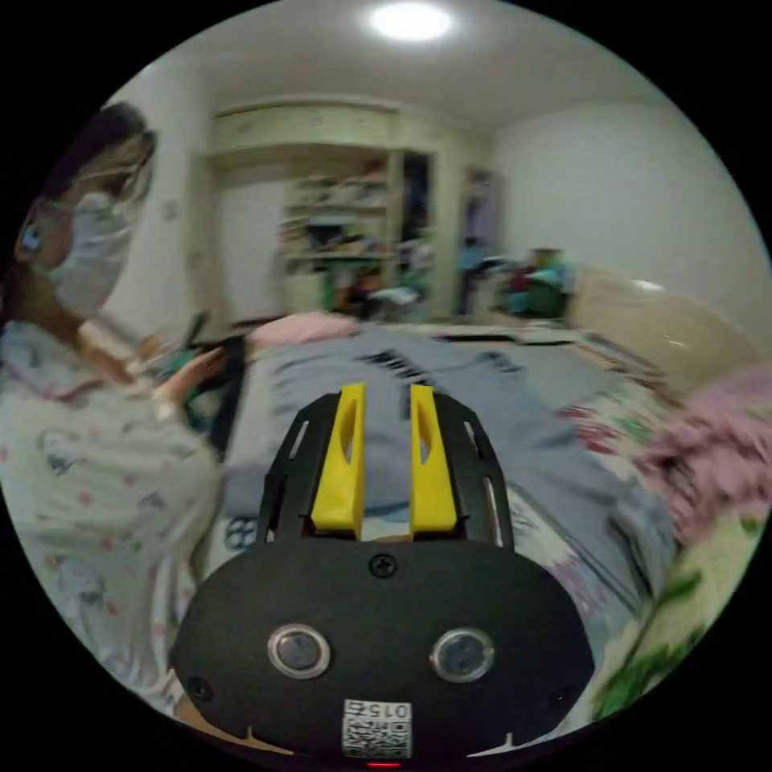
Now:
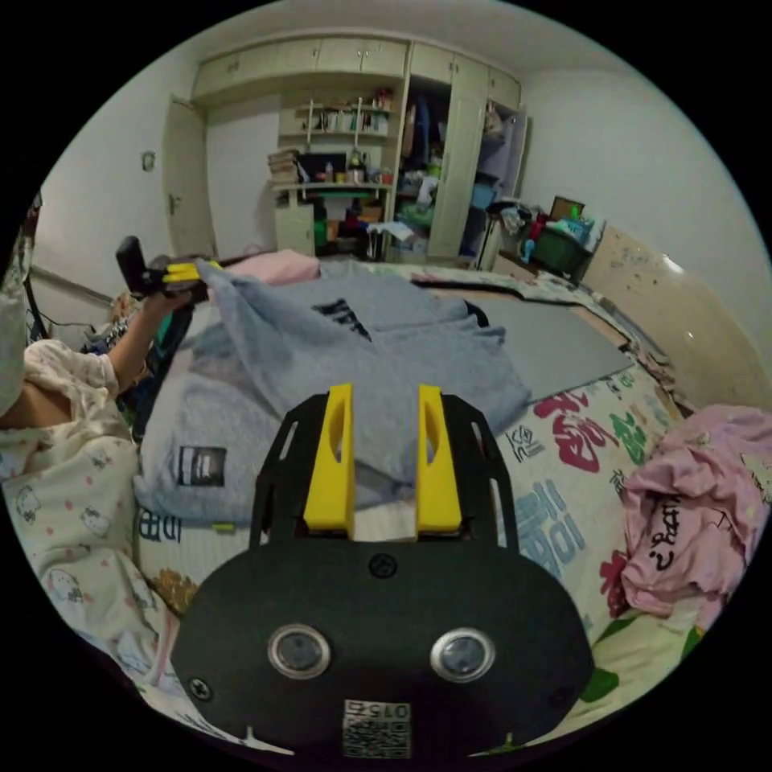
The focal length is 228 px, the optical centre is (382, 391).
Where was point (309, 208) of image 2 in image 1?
[315, 277]
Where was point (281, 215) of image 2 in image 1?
[290, 283]
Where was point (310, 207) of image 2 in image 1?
[317, 275]
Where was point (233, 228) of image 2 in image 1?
[242, 293]
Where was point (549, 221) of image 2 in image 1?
[529, 272]
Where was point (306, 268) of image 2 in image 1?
[343, 327]
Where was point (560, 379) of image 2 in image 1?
[570, 398]
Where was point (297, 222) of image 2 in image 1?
[305, 290]
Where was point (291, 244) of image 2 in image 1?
[298, 311]
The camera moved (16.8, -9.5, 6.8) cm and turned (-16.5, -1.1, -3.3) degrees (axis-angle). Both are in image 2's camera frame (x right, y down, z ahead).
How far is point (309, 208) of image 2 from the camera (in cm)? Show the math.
Same point in image 1: (315, 277)
Lens distortion: too large to triangulate
Estimated depth ≈ 245.4 cm
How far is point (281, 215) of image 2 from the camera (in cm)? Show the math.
Same point in image 1: (290, 283)
Lens distortion: too large to triangulate
Estimated depth ≈ 241.8 cm
